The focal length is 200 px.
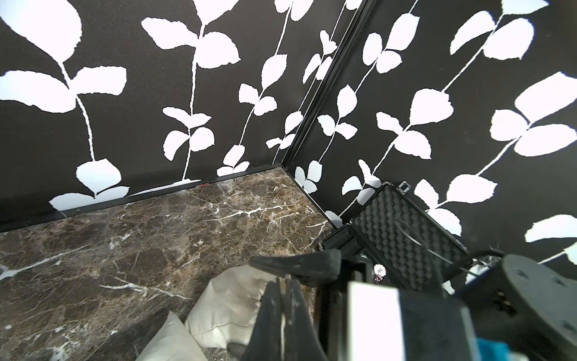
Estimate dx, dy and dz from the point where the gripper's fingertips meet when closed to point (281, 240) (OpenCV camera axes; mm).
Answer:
(-6, 139, 530)

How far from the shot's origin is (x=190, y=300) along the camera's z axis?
0.422 meters

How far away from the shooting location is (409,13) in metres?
0.574

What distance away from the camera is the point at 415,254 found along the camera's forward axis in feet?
2.124

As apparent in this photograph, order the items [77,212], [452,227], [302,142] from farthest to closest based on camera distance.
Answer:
[302,142] > [452,227] > [77,212]

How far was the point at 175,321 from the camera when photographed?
13.76 inches

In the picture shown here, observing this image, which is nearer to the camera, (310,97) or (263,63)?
(263,63)

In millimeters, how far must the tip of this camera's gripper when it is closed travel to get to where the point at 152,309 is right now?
429

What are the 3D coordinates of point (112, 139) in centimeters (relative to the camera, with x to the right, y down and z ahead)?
(-36.5, -7.1, 43.2)

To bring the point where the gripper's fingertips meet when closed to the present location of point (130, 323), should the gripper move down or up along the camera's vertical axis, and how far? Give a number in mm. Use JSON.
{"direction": "down", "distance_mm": 198}

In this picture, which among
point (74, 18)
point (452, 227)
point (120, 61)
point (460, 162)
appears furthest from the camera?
point (452, 227)

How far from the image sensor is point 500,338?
11.9 centimetres

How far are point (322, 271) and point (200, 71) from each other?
1.536 ft

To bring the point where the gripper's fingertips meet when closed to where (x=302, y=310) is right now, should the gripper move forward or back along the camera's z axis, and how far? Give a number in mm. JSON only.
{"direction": "back", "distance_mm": 23}

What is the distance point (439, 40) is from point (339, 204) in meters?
0.569

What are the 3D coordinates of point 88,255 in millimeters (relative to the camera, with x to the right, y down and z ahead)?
(-389, 151, 402)

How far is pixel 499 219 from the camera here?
1.714 ft

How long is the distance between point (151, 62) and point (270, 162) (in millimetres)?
576

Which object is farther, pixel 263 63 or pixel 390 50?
pixel 390 50

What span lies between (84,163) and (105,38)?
0.246 m

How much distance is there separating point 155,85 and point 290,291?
0.479 meters

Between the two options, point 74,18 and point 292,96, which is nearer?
point 74,18

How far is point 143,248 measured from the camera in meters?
0.453

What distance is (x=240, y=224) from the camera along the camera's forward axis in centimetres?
60.5

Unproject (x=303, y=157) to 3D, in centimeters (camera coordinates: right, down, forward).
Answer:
(8.9, -7.6, 92.5)

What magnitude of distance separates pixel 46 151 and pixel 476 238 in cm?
101.2

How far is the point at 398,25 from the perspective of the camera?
0.596m
